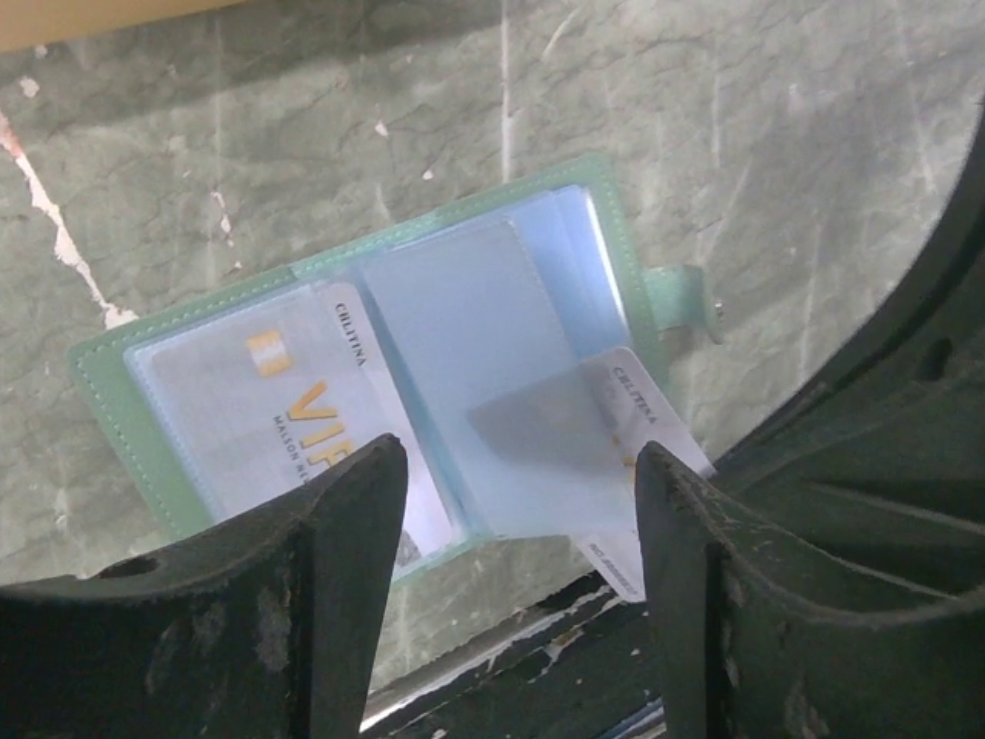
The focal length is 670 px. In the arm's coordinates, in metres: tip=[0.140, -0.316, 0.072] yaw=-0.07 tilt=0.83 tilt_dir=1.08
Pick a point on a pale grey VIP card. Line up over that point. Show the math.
Pale grey VIP card: at (256, 384)
Spot straight below the gripper: (450, 406)
Gap right in the picture ≈ -0.053 m
Gap up in the picture ≈ 0.009 m
Picture right, in the arm's axes = (cos(yaw), sin(yaw)) = (cos(-0.07), sin(-0.07)) = (0.998, -0.070)
Picture up, in the arm's axes = (-sin(yaw), cos(yaw)) = (0.070, 0.998)
Move = gap right · picture right + gap up · picture up = -0.053 · (0.998, -0.070) + 0.009 · (0.070, 0.998) = (-0.052, 0.013) m
New position = tip + move = (0.140, -0.316) + (-0.052, 0.013) = (0.088, -0.303) m
Distance to move = √((-0.052)² + 0.013²) = 0.054 m
Lined up to begin with (within 0.02 m)? 0.054 ≥ 0.02, so no
